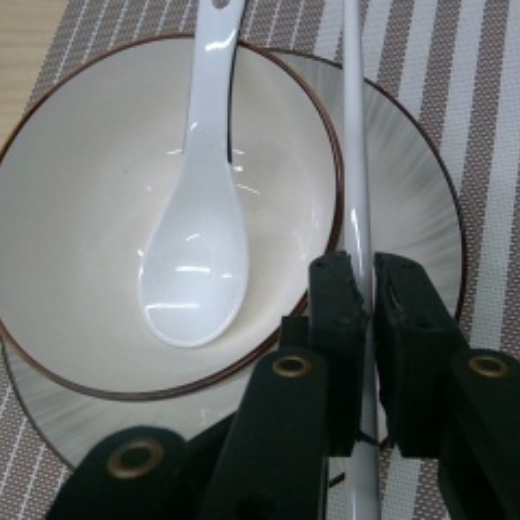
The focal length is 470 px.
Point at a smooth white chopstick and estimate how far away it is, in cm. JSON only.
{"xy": [362, 499], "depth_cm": 8.6}
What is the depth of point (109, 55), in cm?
15.7
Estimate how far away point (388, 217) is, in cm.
19.3
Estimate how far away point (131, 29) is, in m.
0.256
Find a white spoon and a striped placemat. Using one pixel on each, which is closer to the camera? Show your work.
White spoon: pixel (193, 256), depth: about 16.9 cm
Striped placemat: pixel (514, 72), depth: about 21.3 cm
Comparison: 16.9 < 21.3
Closer to the camera: white spoon
